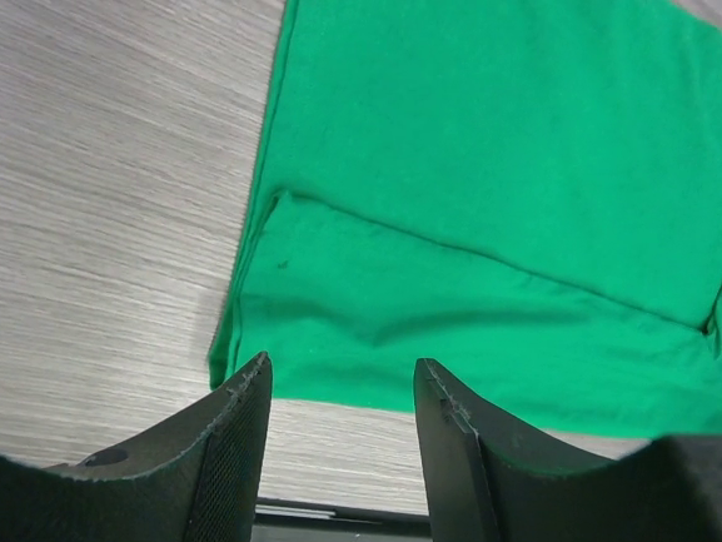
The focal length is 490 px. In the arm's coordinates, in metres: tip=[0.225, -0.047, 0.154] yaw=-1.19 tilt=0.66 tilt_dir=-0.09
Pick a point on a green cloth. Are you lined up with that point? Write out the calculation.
Green cloth: pixel (504, 190)
Spot straight below the gripper: (265, 265)
Offset right in the image ≈ 0.153 m
Offset up in the image ≈ 0.038 m
Image right, in the arm's axes = (cos(yaw), sin(yaw)) = (cos(-1.19), sin(-1.19)) = (0.372, -0.928)
Image up, in the arm's axes = (-sin(yaw), cos(yaw)) = (0.928, 0.372)
Move = offset right * image right + offset up * image up = 0.153 * (0.372, -0.928) + 0.038 * (0.928, 0.372) = (0.092, -0.128) m
Target = tip + move = (0.225, -0.047) + (0.092, -0.128) = (0.317, -0.175) m
Length of the move = sqrt(0.092^2 + (-0.128)^2) = 0.158 m
Lined up (within 0.02 m)? 0.158 >= 0.02, so no
